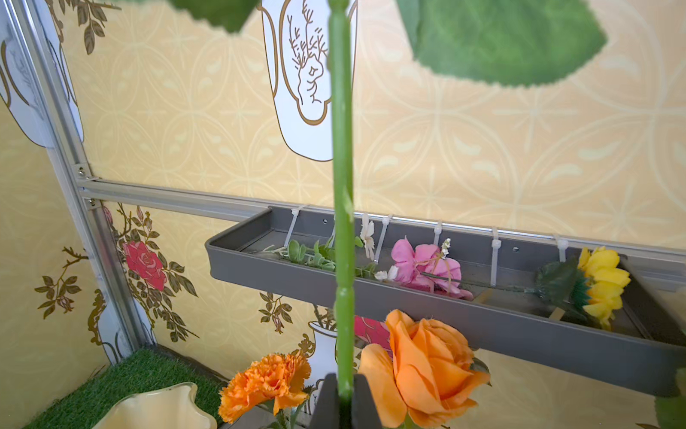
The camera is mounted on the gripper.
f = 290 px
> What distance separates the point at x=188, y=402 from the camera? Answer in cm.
The depth is 34.3 centimetres.
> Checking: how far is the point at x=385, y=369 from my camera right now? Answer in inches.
Roughly 8.1 inches from the viewpoint.
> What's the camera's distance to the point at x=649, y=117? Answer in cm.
About 26.4 centimetres from the camera.
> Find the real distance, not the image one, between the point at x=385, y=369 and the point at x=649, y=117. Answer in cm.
Just about 31.2 centimetres.
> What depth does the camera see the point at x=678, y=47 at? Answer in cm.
24.6 centimetres, roughly.
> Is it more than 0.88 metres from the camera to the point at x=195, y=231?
no
